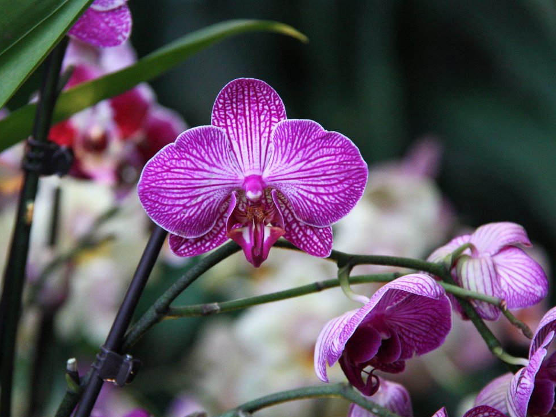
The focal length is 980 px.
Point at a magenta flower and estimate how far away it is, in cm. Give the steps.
Position in the image: (253, 179)
Edge pixels: (138, 189), (366, 168)
Size in the image = sqrt((366 - 138)^2 + (189 - 168)^2) = 229 px
Real size ≈ 8.1 cm
Distance = focal length * real size / size in the image = 980 * 8.1 / 229 = 34.7 cm
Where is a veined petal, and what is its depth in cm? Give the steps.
Position in the image: (189, 181)
Edge pixels: (163, 227), (220, 129)
Size in the image = sqrt((220 - 163)^2 + (227 - 129)^2) = 113 px
Real size ≈ 4.0 cm
Distance = focal length * real size / size in the image = 980 * 4.0 / 113 = 34.7 cm
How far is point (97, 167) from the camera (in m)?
0.534
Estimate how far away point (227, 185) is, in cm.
35.8
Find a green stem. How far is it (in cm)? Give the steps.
Position in the image: (274, 295)
Edge pixels: (167, 316), (399, 272)
Size in the image = sqrt((399 - 167)^2 + (316 - 272)^2) = 236 px
Real size ≈ 8.3 cm
Distance = focal length * real size / size in the image = 980 * 8.3 / 236 = 34.5 cm
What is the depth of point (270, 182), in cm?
35.7
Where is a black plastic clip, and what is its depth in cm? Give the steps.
Position in the image: (47, 157)
Edge pixels: (25, 153), (72, 162)
Size in the image = sqrt((72 - 25)^2 + (162 - 153)^2) = 48 px
Real size ≈ 1.9 cm
Distance = focal length * real size / size in the image = 980 * 1.9 / 48 = 38.8 cm
